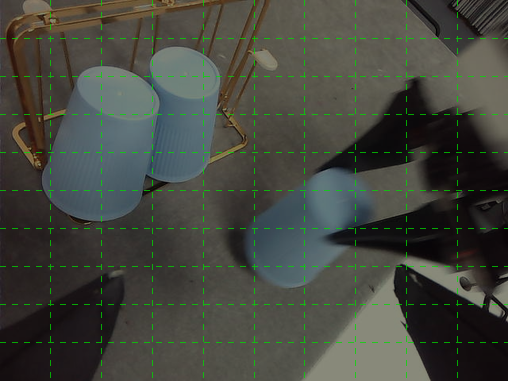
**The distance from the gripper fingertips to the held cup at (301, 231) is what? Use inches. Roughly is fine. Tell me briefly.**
roughly 6 in

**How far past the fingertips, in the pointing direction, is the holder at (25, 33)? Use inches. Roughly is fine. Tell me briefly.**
5 in in the pointing direction.

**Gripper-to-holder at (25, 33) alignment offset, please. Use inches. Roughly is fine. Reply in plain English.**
Needs 6 in left and 3 in up to point at the holder at (25, 33).

